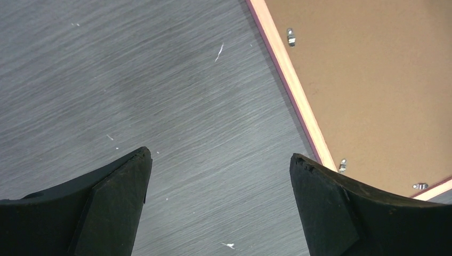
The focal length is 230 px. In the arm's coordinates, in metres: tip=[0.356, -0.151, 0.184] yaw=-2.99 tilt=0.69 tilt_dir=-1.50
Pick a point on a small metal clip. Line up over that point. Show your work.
Small metal clip: at (342, 166)
Going straight down, the gripper lands at: (215, 118)
Offset right in the image ≈ 0.191 m
Offset up in the image ≈ -0.076 m
Image right, in the arm's axes = (cos(yaw), sin(yaw)) = (cos(-2.99), sin(-2.99)) = (-0.989, -0.151)
Image up, in the arm's axes = (-sin(yaw), cos(yaw)) = (0.151, -0.989)
Move = offset right · image right + offset up · image up = 0.191 · (-0.989, -0.151) + (-0.076) · (0.151, -0.989) = (-0.200, 0.046) m
New position = tip + move = (0.356, -0.151) + (-0.200, 0.046) = (0.156, -0.105) m
Length of the move = √((-0.200)² + 0.046²) = 0.205 m
Lined up to begin with (within 0.02 m)? 0.205 ≥ 0.02, so no
